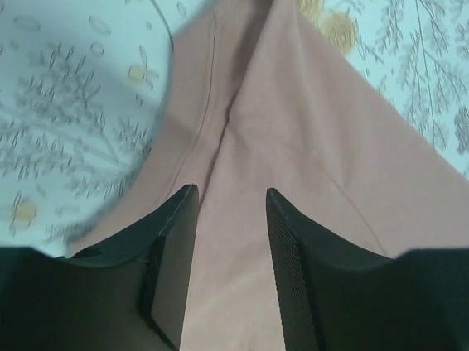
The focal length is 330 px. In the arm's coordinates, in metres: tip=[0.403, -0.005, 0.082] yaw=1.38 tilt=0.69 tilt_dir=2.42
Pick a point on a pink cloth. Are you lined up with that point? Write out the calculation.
Pink cloth: at (270, 110)
Where the gripper would land, going straight down: (193, 158)
Gap right in the picture: about 0.049 m
Gap up in the picture: about 0.028 m
Picture right, in the arm's axes = (cos(yaw), sin(yaw)) = (cos(1.38), sin(1.38)) = (0.190, 0.982)
Picture up, in the arm's axes = (-sin(yaw), cos(yaw)) = (-0.982, 0.190)
Move = gap right * picture right + gap up * picture up = 0.049 * (0.190, 0.982) + 0.028 * (-0.982, 0.190) = (-0.018, 0.053) m
Goal = tip + move = (0.403, -0.005) + (-0.018, 0.053) = (0.385, 0.048) m
Length of the move = sqrt((-0.018)^2 + 0.053^2) = 0.056 m
Lined up (within 0.02 m)? 0.056 >= 0.02, so no
